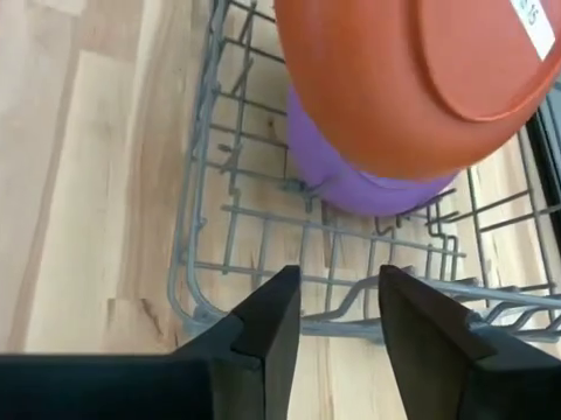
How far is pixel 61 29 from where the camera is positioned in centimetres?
33.0

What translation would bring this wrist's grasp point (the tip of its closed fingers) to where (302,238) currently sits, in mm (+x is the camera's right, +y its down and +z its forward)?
(3, 7, 240)

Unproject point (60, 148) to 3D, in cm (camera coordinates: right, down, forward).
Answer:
(-16.8, -4.7, 29.9)

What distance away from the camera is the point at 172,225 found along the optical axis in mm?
311

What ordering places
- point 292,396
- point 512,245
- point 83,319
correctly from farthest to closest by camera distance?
point 512,245, point 292,396, point 83,319

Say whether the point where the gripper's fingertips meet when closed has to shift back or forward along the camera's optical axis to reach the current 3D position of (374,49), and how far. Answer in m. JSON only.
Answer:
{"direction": "forward", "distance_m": 0.027}

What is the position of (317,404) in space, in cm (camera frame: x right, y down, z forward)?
(3.1, 16.0, 30.6)

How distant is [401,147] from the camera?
0.158 metres

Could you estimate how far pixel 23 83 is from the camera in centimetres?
30.5

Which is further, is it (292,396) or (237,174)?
(237,174)

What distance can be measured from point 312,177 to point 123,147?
0.516ft

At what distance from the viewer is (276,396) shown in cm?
6.7

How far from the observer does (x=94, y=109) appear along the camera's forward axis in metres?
0.318

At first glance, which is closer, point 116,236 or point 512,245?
point 116,236

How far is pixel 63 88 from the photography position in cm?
31.5

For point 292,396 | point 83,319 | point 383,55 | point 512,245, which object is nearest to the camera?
point 383,55

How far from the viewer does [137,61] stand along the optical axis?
1.136 ft

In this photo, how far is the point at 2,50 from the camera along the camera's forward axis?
1.008 feet

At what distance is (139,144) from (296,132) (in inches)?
5.23

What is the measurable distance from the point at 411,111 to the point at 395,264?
0.261 m

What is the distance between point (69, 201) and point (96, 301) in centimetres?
7.8

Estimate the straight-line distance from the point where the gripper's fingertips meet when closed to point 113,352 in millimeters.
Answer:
223

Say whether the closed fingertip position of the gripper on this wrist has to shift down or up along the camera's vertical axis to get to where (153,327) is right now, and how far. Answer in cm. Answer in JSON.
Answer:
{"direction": "down", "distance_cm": 6.7}

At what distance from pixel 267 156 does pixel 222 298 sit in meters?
0.139

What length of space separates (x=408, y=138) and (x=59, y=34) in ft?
1.046

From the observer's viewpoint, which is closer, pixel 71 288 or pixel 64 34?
pixel 71 288

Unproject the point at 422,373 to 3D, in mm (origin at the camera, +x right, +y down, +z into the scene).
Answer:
(29, 33, 73)
